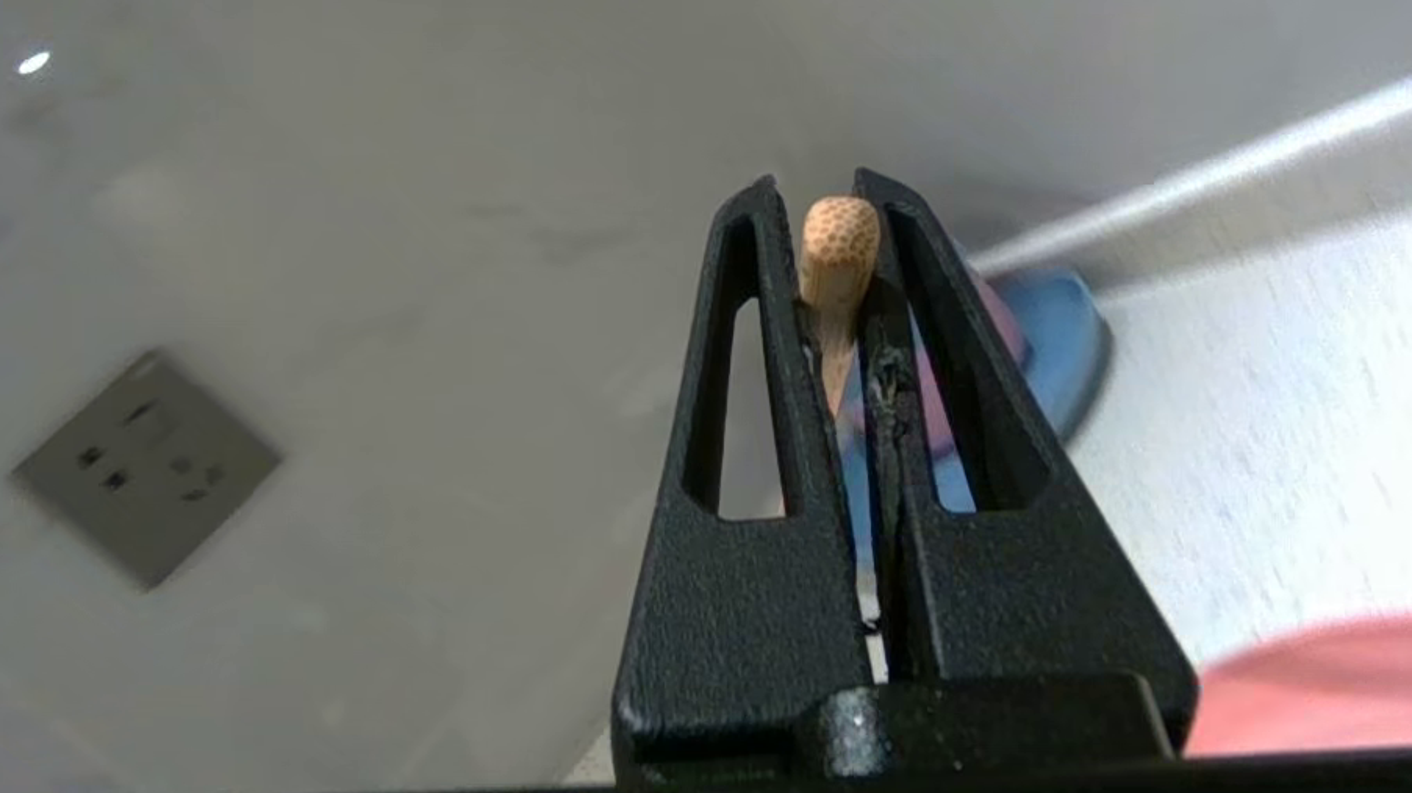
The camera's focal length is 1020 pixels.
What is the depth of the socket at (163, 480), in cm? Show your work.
Actual span ~ 8.9 cm
Edges: (80, 408), (218, 528)
Apparent span = sqrt((218 - 80)**2 + (528 - 408)**2) = 183 px
Distance = focal length * actual span / apparent span = 1020 * 8.9 / 183 = 49.6 cm
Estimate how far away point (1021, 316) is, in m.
0.544
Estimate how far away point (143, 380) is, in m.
0.508
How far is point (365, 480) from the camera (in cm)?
54.1
